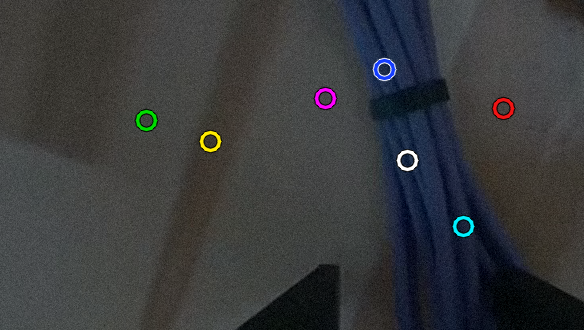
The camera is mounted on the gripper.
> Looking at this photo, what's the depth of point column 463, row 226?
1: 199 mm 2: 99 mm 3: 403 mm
2
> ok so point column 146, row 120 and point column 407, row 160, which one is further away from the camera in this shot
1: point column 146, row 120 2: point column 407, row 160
1
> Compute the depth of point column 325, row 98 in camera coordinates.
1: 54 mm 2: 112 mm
2
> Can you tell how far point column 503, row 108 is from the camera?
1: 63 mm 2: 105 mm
2
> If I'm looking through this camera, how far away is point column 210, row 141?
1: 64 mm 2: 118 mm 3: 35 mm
2
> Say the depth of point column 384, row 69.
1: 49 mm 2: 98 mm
2
